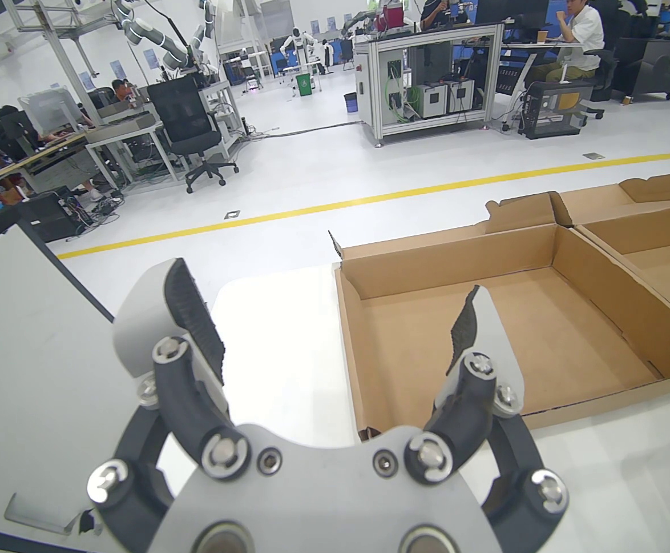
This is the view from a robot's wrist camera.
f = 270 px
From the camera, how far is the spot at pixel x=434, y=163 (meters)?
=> 2.40 metres.
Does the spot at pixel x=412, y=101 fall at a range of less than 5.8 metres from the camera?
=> Yes.
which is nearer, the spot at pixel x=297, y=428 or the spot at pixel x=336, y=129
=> The spot at pixel x=297, y=428.
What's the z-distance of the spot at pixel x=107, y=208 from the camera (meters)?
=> 2.90 metres.
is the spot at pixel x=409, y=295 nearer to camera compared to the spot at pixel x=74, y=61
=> Yes.
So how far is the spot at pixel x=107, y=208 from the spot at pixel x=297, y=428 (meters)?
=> 3.76 metres.
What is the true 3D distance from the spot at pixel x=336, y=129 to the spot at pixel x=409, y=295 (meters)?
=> 3.71 metres.
